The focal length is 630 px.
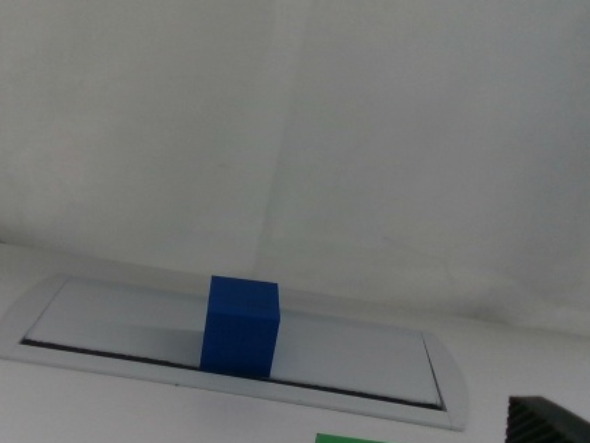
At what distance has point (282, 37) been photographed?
1.544ft

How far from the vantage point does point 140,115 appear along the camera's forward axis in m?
0.50

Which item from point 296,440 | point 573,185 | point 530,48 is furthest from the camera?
point 573,185

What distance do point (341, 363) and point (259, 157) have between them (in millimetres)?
177

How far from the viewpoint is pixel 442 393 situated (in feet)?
1.45

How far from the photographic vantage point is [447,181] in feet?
1.72

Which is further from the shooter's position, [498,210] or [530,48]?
[498,210]

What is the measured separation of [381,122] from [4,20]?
0.978 ft

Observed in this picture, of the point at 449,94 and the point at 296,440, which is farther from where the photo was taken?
the point at 449,94

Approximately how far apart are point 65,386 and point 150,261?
7.46 inches

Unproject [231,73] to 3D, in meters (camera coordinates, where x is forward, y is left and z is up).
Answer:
(0.484, 0.048, 0.113)

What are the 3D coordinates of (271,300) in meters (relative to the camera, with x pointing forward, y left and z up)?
(0.422, 0.016, -0.053)

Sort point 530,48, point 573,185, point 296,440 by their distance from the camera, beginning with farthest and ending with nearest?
point 573,185
point 530,48
point 296,440

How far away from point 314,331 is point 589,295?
0.846 ft

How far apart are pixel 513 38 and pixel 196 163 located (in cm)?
26.0

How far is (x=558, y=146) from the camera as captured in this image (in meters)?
0.51

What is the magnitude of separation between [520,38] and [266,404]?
0.32 m

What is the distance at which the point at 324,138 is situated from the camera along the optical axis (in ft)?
1.66

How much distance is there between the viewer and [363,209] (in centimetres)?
53.5

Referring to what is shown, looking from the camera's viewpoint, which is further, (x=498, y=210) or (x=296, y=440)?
(x=498, y=210)

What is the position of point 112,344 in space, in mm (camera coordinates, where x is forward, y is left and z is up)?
(430, 124, -84)

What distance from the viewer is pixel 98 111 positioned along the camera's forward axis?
0.50 meters

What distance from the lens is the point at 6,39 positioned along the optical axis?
0.48m
